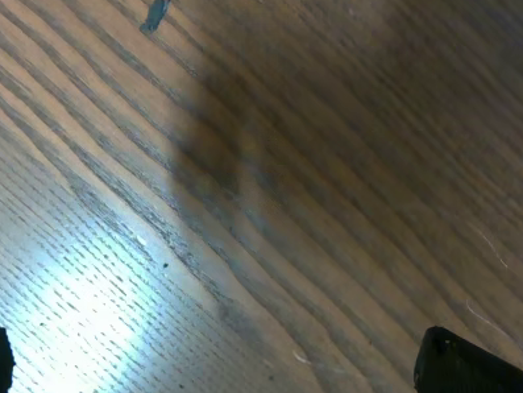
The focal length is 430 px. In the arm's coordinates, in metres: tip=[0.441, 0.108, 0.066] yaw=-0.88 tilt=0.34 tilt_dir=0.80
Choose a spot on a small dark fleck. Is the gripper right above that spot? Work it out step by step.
Small dark fleck: pixel (157, 12)
Going straight down, the gripper lands at: (210, 259)
Offset right in the picture ≈ -0.021 m
Offset up in the picture ≈ 0.097 m
Picture right, in the arm's axes = (cos(yaw), sin(yaw)) = (cos(-0.88), sin(-0.88)) = (0.637, -0.771)
Picture up, in the arm's axes = (-sin(yaw), cos(yaw)) = (0.771, 0.637)
Move = offset right * picture right + offset up * picture up = -0.021 * (0.637, -0.771) + 0.097 * (0.771, 0.637) = (0.061, 0.078) m
Goal = tip + move = (0.441, 0.108) + (0.061, 0.078) = (0.502, 0.186) m
Distance to move = sqrt(0.061^2 + 0.078^2) = 0.099 m
Lined up (within 0.02 m)? 0.099 >= 0.02, so no
